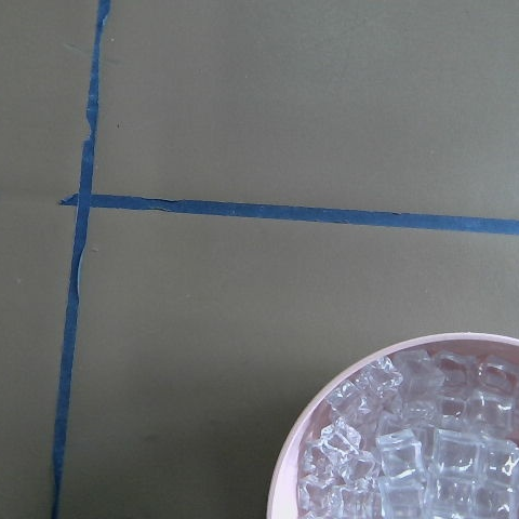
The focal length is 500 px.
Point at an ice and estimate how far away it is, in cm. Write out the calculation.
Pixel: (398, 448)
Opposite edges: (396, 433), (404, 478)
Apparent span = sqrt((404 - 396)**2 + (478 - 433)**2) = 46 px
Physical span ~ 2.6 cm
Depth = focal length * physical span / apparent span = 500 * 2.6 / 46 = 28.3 cm
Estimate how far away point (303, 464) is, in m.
0.308
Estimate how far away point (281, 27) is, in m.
0.368
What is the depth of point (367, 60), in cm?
35.9
